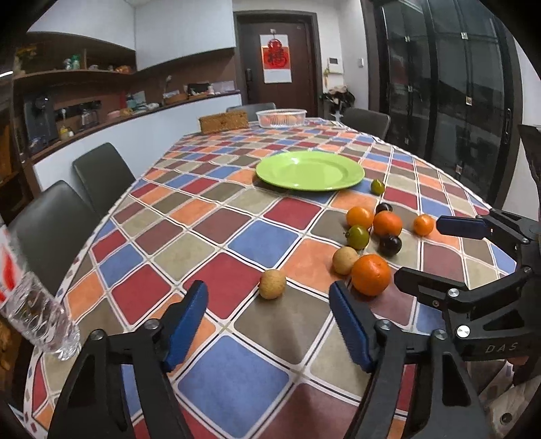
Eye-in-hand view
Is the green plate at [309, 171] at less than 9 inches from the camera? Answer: No.
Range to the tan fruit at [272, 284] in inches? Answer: 7.0 inches.
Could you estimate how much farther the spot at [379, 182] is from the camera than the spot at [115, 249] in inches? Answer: 2.2 inches.
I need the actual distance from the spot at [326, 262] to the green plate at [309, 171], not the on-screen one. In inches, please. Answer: 10.1 inches.
